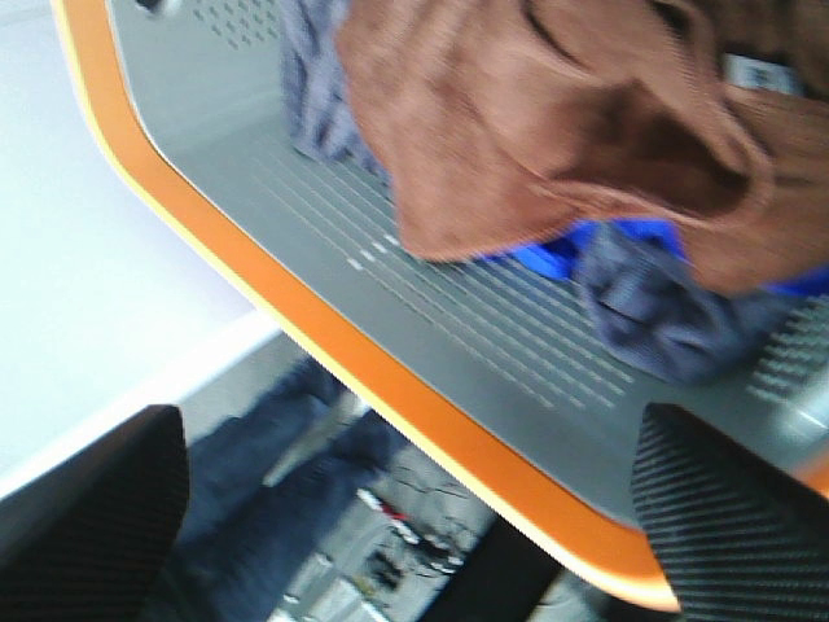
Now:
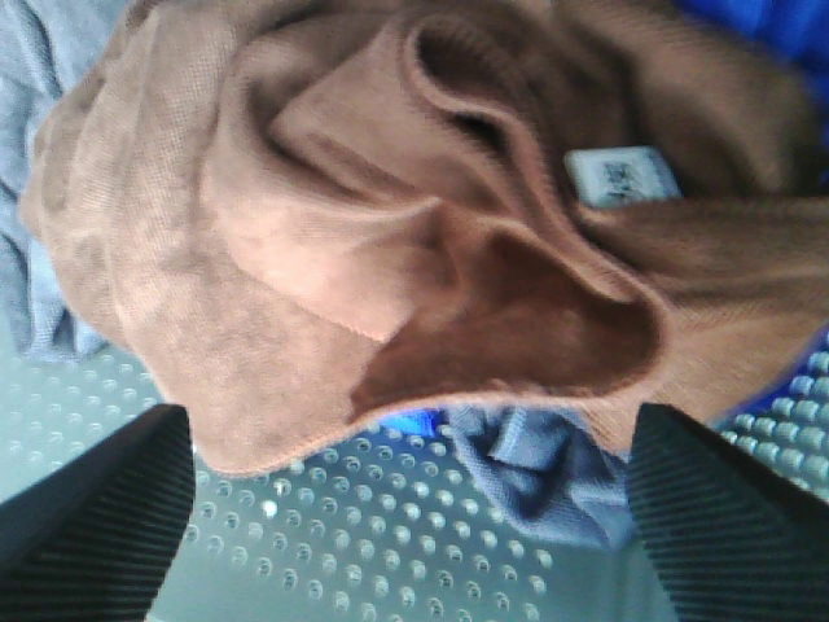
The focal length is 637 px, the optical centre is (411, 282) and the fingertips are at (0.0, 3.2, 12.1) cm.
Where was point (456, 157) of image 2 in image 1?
[654, 34]
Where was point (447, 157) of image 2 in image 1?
[647, 33]
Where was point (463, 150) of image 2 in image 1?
[660, 30]
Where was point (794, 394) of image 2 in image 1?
out of view
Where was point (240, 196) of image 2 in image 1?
[495, 41]
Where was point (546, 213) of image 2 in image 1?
[703, 82]
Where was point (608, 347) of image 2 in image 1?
[716, 193]
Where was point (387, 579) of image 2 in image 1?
[509, 353]
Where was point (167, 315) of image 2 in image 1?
[417, 118]
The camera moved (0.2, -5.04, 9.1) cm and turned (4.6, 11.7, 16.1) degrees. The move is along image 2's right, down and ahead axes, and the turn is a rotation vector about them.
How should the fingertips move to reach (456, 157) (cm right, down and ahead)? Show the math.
Same point in image 1: (654, 34)
Lens distortion: small
With the camera's turn undone = (654, 34) rotated by (-4.6, -11.7, -16.1) degrees = (446, 64)
Disparity in y = 64 - 157 = -93 px
Pixels from centre = 64 - 282 = -218 px
Depth = (focal length · move down - pixels from centre · move ahead) / disparity = (637 · (-5.04) - (-218) · 9.1) / (-93) = (-3210.48 - (-1983.8)) / (-93) = -1226.68 / (-93) = 13.2 cm
Right of the camera = (x - centre x) · depth / focal length = (456 - 411) · 13.2 / 637 = 0.9 cm
Down from the camera = (y - centre y) · depth / focal length = (157 - 282) · 13.2 / 637 = -2.6 cm
From the fingertips = (right, down, depth) - fingertips = (0.9, -2.6, 13.2) - (0.0, 3.2, 12.1) = (0.9, -5.8, 1.1) cm
Between the fingers? no
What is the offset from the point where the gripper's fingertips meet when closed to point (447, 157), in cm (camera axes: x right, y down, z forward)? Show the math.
Same point in image 1: (647, 33)
Lens distortion: small
With the camera's turn undone = (647, 33) rotated by (-4.6, -11.7, -16.1) degrees = (440, 65)
Disparity in y = 65 - 157 = -92 px
Pixels from centre = 65 - 282 = -217 px
Depth = (focal length · move down - pixels from centre · move ahead) / disparity = (637 · (-5.04) - (-217) · 9.1) / (-92) = (-3210.48 - (-1974.7)) / (-92) = -1235.78 / (-92) = 13.4 cm
Right of the camera = (x - centre x) · depth / focal length = (447 - 411) · 13.4 / 637 = 0.8 cm
Down from the camera = (y - centre y) · depth / focal length = (157 - 282) · 13.4 / 637 = -2.6 cm
From the fingertips = (right, down, depth) - fingertips = (0.8, -2.6, 13.4) - (0.0, 3.2, 12.1) = (0.8, -5.8, 1.3) cm
Between the fingers? no
